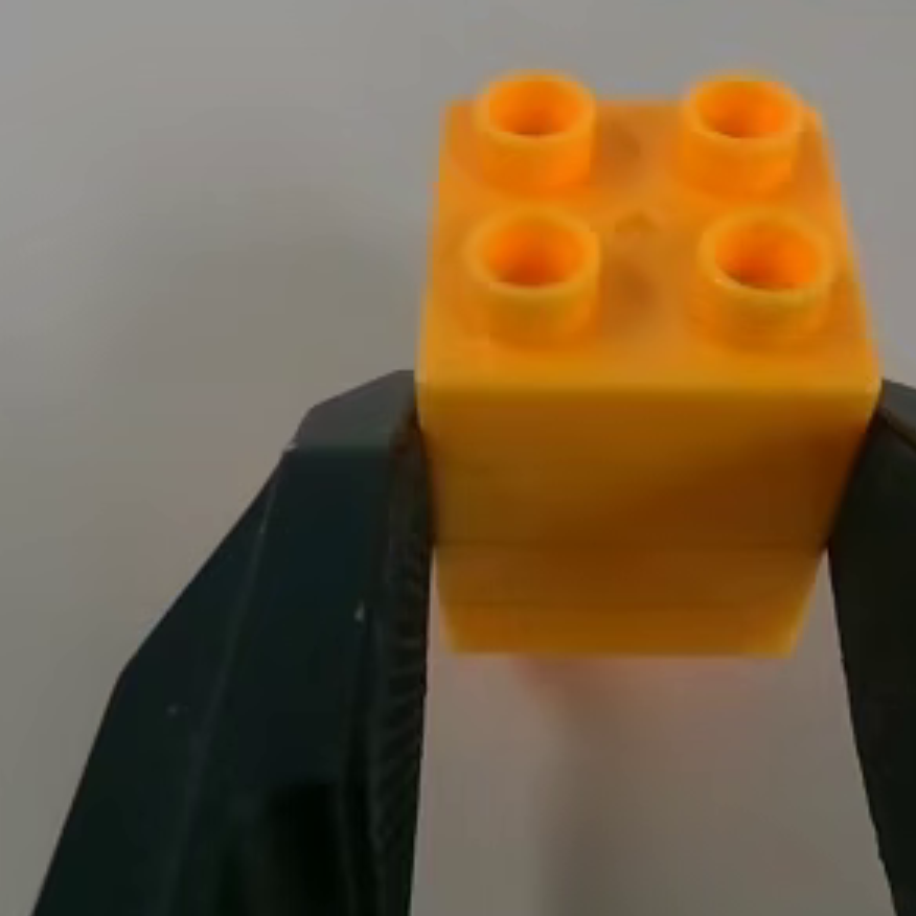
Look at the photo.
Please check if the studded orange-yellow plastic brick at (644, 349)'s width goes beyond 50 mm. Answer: no
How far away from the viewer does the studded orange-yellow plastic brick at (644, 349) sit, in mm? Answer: Depth: 86 mm.
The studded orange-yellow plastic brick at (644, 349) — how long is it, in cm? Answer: That's around 4.8 cm.
